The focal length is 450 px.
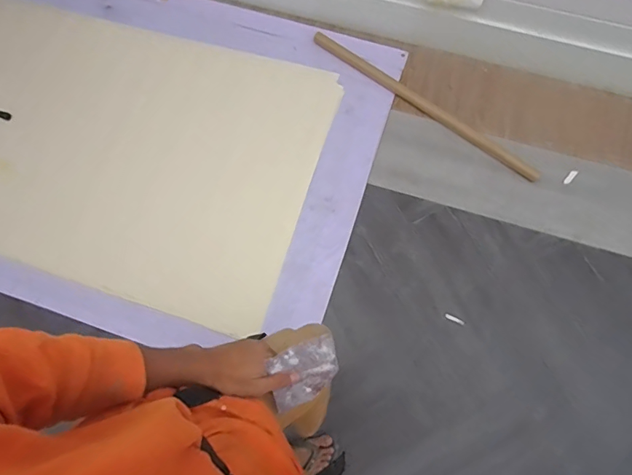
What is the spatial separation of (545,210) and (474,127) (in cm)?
40.2

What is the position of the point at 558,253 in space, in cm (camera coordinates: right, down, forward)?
(80.5, 5.4, 149.0)

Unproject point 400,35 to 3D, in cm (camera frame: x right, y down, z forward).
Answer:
(31.4, -75.6, 166.3)

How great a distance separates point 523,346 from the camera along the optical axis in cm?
142.5

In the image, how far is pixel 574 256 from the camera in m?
1.487

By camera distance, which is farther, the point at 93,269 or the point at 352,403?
the point at 93,269

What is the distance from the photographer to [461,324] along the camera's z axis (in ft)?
4.828

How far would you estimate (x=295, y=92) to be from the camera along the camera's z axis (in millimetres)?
1831

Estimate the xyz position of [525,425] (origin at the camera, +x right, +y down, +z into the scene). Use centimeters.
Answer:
(64.2, 57.5, 138.0)

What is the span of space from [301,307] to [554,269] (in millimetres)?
844

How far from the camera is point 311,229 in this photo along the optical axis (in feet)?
5.068

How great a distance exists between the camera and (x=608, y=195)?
1610 mm

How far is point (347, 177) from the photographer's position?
158.9 cm

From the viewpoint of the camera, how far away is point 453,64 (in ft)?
5.414

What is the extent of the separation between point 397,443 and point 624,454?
2.220 feet

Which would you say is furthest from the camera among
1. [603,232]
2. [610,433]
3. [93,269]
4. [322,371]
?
[93,269]

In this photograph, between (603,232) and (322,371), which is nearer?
(322,371)

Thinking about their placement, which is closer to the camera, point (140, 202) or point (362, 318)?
point (362, 318)

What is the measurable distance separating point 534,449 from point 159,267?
68.18 inches

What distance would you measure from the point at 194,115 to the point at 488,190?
125.5 centimetres

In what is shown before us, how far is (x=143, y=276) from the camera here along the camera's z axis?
2236 mm

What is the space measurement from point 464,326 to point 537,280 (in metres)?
0.284

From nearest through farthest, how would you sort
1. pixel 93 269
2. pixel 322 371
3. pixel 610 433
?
pixel 322 371
pixel 610 433
pixel 93 269
